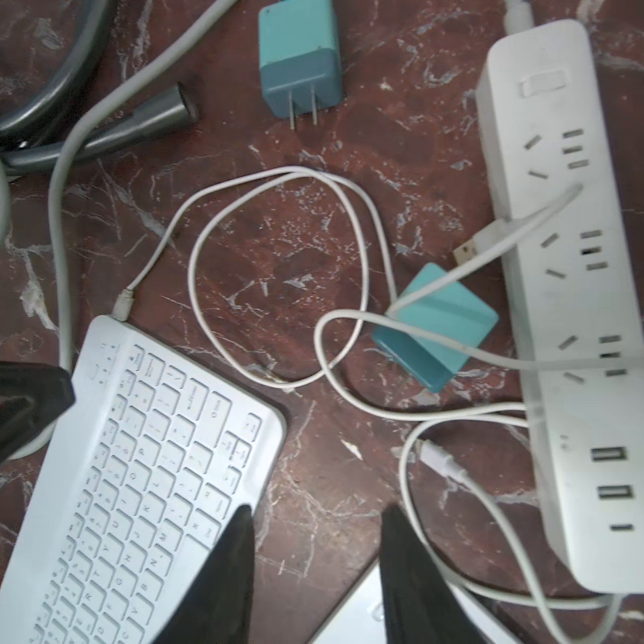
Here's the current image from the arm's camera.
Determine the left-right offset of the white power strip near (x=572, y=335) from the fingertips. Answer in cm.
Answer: Just about 10.7 cm to the right.
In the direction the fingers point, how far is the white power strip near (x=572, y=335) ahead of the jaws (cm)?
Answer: The white power strip near (x=572, y=335) is 7.0 cm ahead.
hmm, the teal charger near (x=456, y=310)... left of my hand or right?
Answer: Right, that's it.
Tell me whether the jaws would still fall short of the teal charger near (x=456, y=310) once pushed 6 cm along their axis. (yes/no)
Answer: Yes
